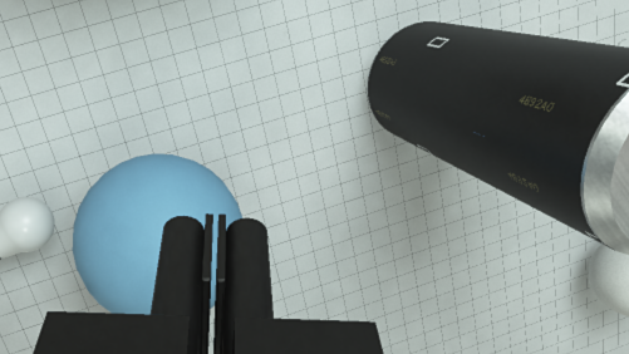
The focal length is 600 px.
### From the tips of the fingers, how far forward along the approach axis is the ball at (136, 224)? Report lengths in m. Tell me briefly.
Looks like 0.080 m.

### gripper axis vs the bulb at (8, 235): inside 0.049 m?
No

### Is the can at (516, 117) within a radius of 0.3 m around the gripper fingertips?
Yes

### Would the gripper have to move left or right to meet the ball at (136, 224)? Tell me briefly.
Left, judging by the image.

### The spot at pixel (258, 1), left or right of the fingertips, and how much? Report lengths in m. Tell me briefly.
It's 0.014 m to the right.

